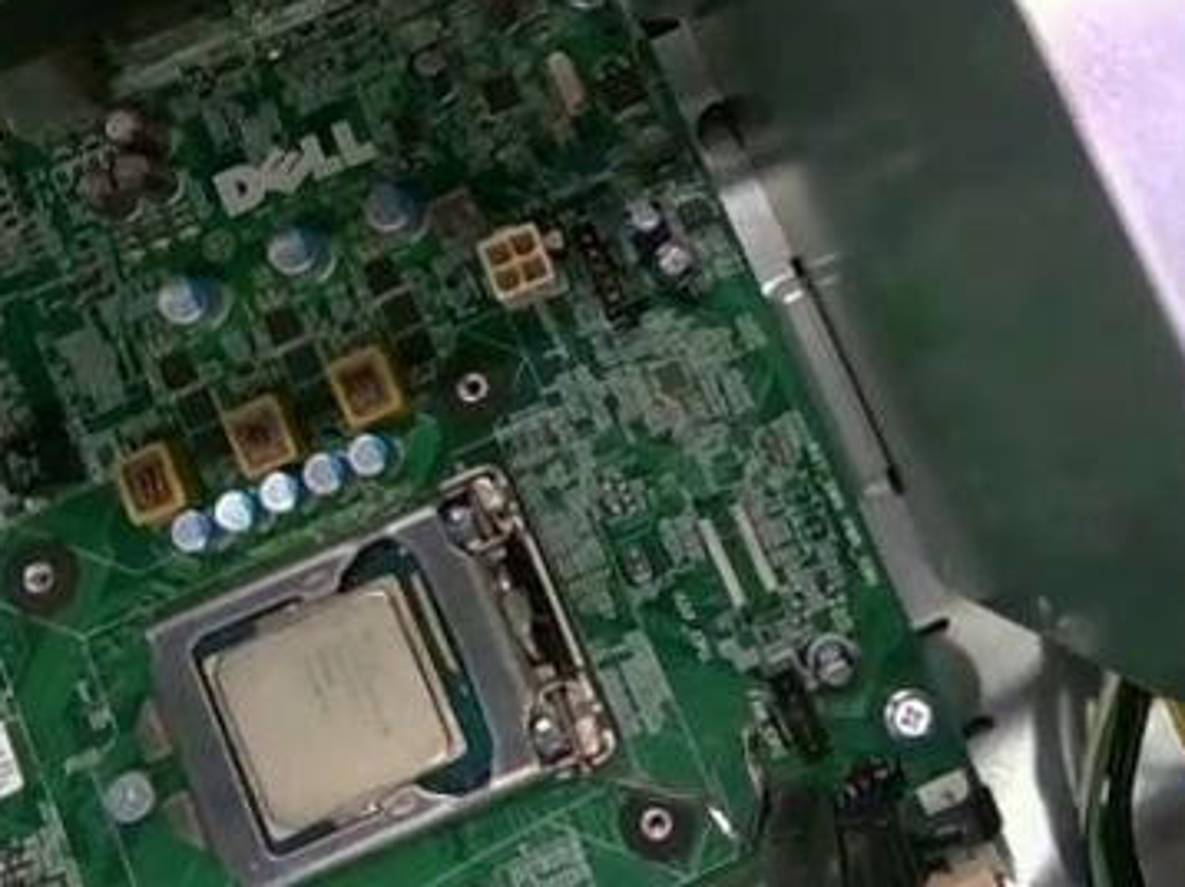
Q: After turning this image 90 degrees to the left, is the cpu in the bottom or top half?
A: Bottom.
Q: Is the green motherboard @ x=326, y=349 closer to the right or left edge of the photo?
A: Left.
